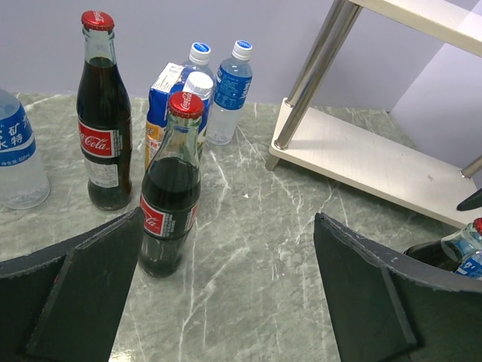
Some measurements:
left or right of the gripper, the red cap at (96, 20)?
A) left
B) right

A

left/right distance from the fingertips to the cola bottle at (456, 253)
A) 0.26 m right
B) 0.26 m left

A

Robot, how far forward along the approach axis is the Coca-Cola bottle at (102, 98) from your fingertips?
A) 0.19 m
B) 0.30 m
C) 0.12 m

A

